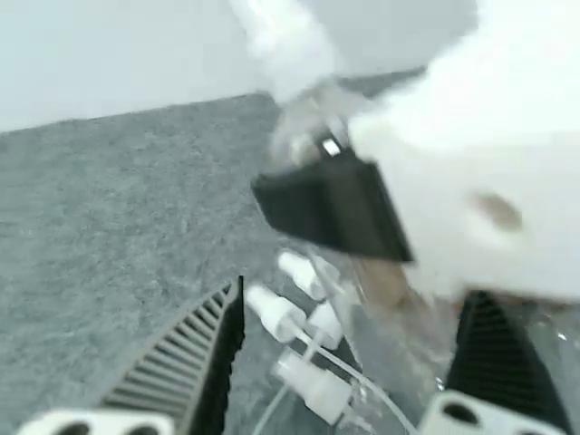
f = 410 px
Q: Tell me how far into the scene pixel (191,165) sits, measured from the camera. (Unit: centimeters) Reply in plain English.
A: From the lens, pixel (191,165) is about 36.3 centimeters away.
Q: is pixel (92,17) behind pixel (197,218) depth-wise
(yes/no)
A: yes
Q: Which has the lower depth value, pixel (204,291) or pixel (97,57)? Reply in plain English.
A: Between pixel (204,291) and pixel (97,57), the lens is nearest to pixel (204,291).
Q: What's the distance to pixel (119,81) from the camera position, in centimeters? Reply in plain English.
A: Looking through the camera, pixel (119,81) is about 42.7 centimeters away.
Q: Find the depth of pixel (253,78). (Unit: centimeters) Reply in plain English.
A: The photo places pixel (253,78) at a depth of 45.2 centimeters.
